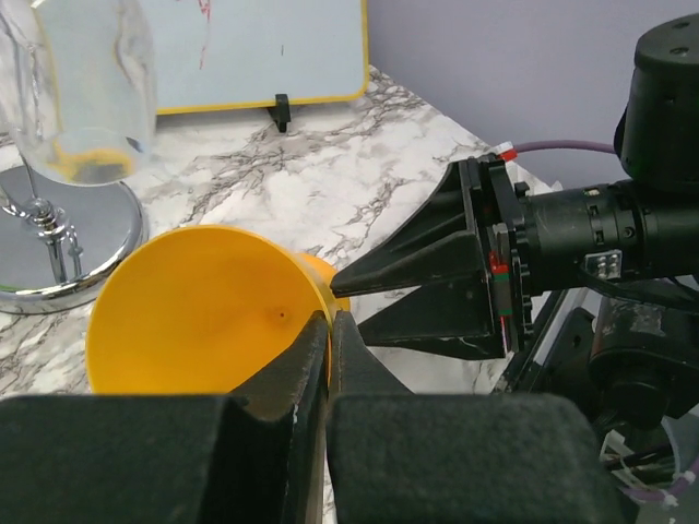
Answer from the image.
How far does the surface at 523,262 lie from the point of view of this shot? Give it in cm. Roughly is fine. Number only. 22
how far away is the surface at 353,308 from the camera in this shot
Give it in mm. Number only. 392
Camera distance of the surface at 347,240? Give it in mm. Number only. 432
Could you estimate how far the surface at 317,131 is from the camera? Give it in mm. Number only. 510
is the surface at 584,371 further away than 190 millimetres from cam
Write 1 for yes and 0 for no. 1
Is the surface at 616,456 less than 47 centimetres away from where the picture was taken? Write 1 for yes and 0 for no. 1
